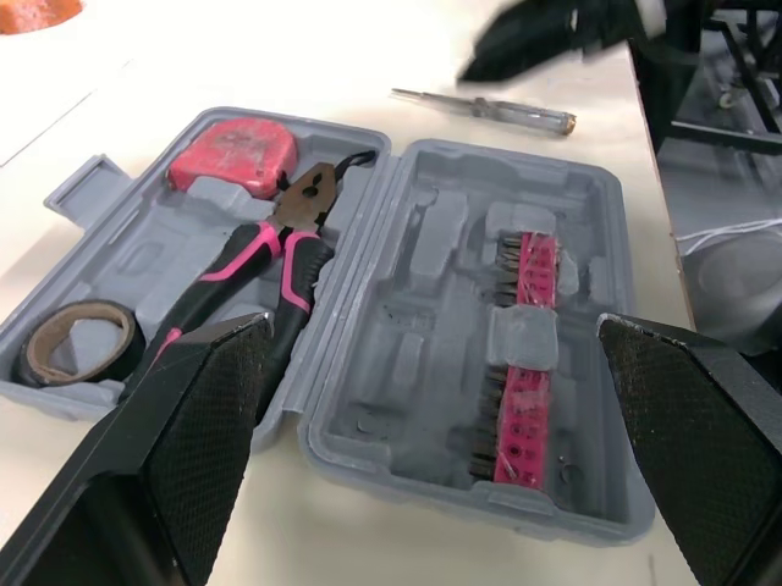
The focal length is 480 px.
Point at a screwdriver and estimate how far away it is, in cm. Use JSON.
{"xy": [511, 112], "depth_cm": 33.5}
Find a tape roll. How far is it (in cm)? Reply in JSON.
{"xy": [33, 371], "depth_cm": 18.2}
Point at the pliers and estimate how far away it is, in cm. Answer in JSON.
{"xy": [288, 232], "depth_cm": 23.7}
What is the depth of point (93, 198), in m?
0.229
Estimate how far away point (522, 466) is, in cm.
16.4
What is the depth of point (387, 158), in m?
0.270
